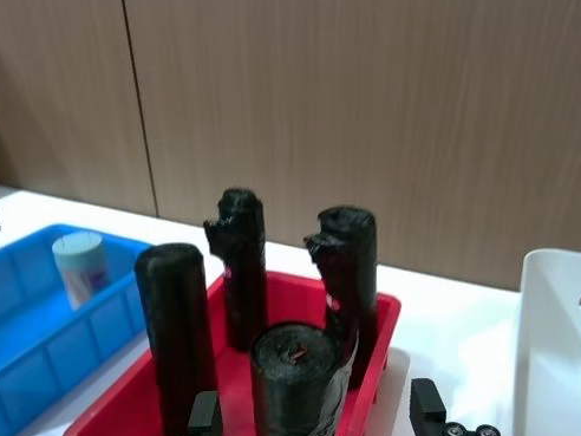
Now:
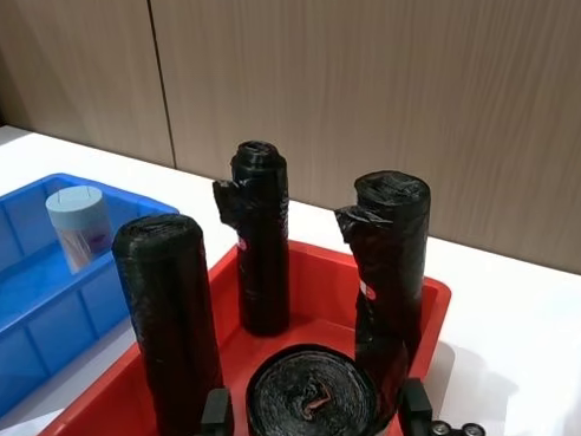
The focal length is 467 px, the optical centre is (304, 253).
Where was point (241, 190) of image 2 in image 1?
[226, 227]
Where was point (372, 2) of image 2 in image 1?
[325, 76]
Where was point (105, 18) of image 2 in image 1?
[95, 89]
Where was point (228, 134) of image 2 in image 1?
[206, 185]
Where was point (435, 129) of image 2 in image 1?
[383, 175]
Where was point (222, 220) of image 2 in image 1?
[212, 252]
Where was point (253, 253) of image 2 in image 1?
[237, 279]
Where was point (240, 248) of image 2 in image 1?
[226, 277]
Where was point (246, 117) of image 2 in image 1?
[222, 170]
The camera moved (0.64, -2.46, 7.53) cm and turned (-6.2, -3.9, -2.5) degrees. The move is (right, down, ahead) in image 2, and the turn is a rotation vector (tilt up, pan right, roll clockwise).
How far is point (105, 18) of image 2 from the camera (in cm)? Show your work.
Match in image 1: (95, 89)
Lens distortion: small
With the camera's turn undone = (95, 89) rotated by (6.2, 3.9, 2.5) degrees = (132, 27)
Parallax in x = 132 − 105 = 27 px
Pixels from centre = 132 − 304 = -172 px
Depth = (focal length × move right − pixels from centre × move ahead) / parallax = (467 × 0.64 − (-172) × 7.53) / 27 = (298.88 − (-1295.16)) / 27 = 1594.04 / 27 = 59.0 cm
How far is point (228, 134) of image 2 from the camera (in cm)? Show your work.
Match in image 1: (206, 185)
Lens distortion: small
With the camera's turn undone = (206, 185) rotated by (6.2, 3.9, 2.5) degrees = (241, 130)
Parallax in x = 241 − 228 = 13 px
Pixels from centre = 241 − 304 = -63 px
Depth = (focal length × move right − pixels from centre × move ahead) / parallax = (467 × 0.64 − (-63) × 7.53) / 13 = (298.88 − (-474.39)) / 13 = 773.27 / 13 = 59.5 cm
